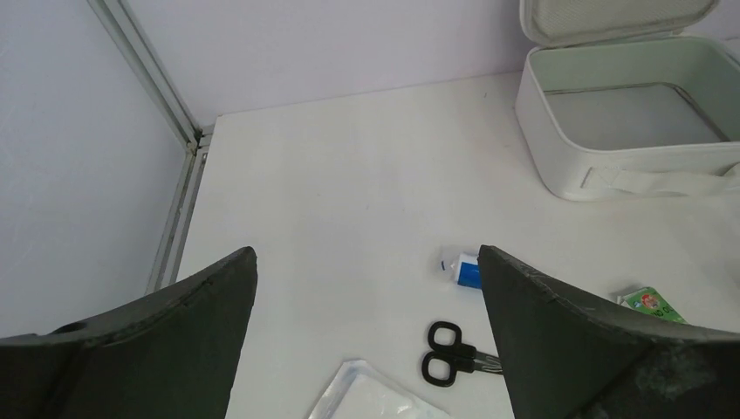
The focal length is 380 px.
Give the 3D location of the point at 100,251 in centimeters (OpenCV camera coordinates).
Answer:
(-30.7, 4.4, 42.0)

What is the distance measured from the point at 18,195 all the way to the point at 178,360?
36.7 centimetres

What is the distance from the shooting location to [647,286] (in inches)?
14.97

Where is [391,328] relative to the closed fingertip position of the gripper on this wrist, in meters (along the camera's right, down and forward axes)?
(0.021, 0.101, 0.234)

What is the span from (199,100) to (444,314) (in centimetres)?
52.0

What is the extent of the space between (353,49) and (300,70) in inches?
3.58

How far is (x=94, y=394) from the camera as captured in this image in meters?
0.063

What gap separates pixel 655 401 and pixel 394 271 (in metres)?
0.368

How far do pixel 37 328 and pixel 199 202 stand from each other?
23.1 cm

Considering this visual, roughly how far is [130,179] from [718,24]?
36.95 inches

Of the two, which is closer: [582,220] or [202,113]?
[582,220]

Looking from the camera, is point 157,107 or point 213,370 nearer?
point 213,370

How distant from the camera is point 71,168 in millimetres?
394

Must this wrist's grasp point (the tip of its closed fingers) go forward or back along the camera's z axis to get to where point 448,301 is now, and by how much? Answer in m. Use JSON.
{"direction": "forward", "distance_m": 0.246}

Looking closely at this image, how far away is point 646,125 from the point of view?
520 millimetres

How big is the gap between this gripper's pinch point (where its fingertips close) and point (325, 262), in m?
0.300

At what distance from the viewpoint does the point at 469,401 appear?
0.335m

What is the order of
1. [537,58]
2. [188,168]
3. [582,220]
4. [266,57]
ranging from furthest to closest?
[188,168], [266,57], [537,58], [582,220]

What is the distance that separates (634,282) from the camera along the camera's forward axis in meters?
0.384

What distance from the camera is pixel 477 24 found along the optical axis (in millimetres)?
573

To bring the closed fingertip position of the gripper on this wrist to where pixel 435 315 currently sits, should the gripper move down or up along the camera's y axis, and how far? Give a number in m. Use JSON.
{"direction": "down", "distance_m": 0.089}

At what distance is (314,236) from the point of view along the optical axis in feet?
1.529

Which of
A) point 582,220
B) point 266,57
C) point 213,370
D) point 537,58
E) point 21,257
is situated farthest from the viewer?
point 266,57

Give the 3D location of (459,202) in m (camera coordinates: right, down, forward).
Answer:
(0.109, -0.013, 0.477)

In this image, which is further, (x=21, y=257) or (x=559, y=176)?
(x=559, y=176)

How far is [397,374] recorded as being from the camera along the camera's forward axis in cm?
35.6

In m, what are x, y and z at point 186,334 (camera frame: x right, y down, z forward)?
(-0.046, 0.030, 0.093)
